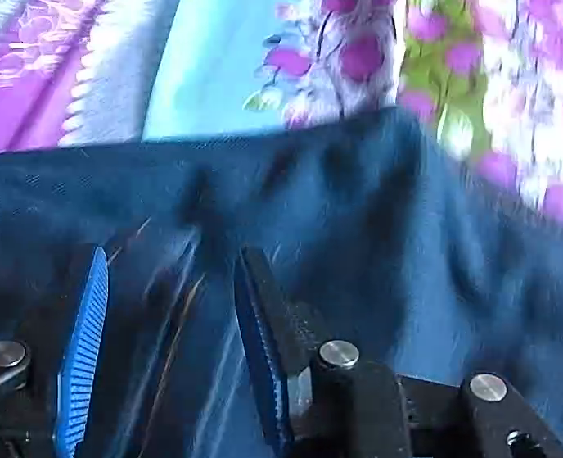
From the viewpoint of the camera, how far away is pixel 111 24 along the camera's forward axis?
0.263 metres

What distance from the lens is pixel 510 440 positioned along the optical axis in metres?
0.069

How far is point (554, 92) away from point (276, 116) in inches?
5.75

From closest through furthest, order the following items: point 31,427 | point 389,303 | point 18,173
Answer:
point 31,427
point 389,303
point 18,173

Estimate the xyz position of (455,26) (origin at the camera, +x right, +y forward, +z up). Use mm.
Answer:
(99, 248, 103)

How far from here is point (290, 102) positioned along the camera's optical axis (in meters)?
0.231

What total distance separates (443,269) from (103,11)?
0.238m

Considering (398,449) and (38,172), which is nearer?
(398,449)

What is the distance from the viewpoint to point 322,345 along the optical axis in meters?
0.087

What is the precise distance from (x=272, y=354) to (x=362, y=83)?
0.581ft

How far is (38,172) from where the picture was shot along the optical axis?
0.644 feet

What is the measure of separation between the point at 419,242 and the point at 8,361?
0.137 m

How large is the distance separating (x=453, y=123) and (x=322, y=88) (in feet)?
0.215

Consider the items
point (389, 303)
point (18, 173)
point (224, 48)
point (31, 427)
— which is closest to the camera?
point (31, 427)

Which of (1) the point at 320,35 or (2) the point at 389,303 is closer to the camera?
(2) the point at 389,303

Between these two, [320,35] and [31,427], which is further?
[320,35]

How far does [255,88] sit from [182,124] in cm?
4.0

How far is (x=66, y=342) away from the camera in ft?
0.259

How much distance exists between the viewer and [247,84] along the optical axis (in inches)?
9.33

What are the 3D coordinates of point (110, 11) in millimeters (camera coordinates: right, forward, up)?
(-99, 267, 128)

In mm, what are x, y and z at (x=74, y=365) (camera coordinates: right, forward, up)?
(-33, 77, -24)

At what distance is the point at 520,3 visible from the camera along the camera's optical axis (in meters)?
0.254

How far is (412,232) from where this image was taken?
175 millimetres
